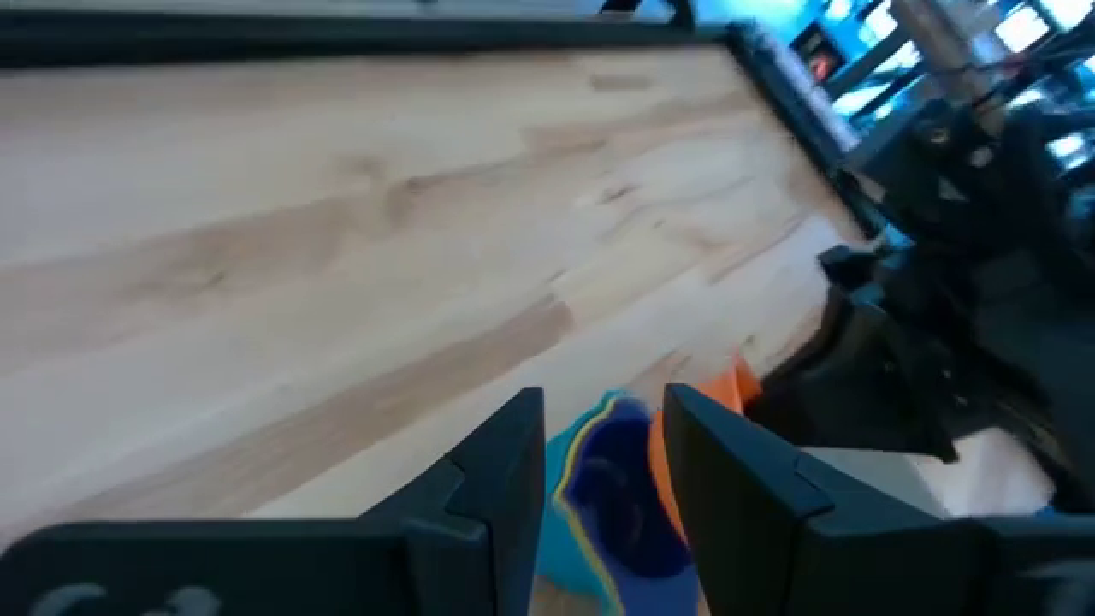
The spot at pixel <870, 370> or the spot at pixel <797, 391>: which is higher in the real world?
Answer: The spot at pixel <870, 370>.
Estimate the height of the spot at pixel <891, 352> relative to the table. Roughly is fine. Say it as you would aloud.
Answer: One hundred sixty-nine millimetres.
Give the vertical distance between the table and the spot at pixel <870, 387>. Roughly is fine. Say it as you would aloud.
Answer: One hundred fifty-six millimetres.
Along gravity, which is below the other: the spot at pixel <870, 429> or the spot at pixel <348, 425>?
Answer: The spot at pixel <348, 425>.
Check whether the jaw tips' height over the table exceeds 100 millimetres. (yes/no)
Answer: Yes.
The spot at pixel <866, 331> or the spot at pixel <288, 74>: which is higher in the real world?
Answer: The spot at pixel <866, 331>.
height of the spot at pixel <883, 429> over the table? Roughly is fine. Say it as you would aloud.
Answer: One hundred fifty millimetres.
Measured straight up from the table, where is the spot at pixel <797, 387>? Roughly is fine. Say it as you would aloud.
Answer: One hundred thirty-seven millimetres.
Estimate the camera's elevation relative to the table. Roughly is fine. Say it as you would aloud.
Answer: Two hundred sixty millimetres.
